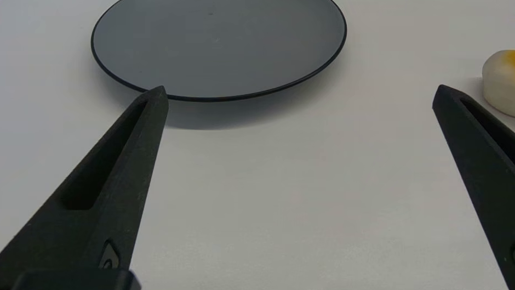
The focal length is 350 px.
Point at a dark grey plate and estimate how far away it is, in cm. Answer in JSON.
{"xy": [225, 35], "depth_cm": 33.3}
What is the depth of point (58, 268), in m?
0.060
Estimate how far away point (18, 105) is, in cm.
26.6
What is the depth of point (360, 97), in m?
0.279
